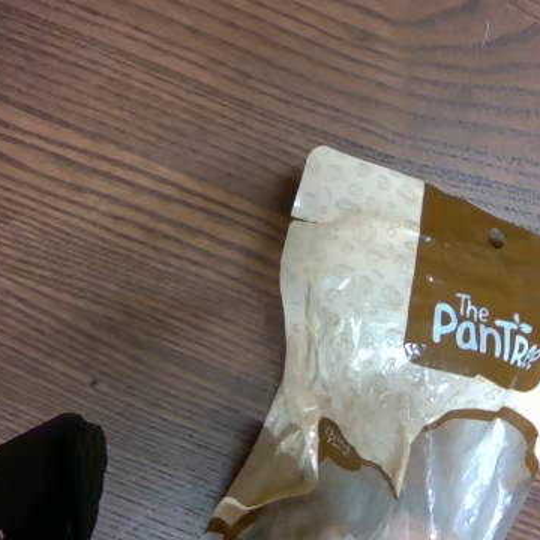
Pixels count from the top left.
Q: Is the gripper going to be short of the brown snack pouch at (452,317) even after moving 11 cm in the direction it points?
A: No.
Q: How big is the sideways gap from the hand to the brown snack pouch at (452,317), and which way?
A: Right: 4.1 cm.
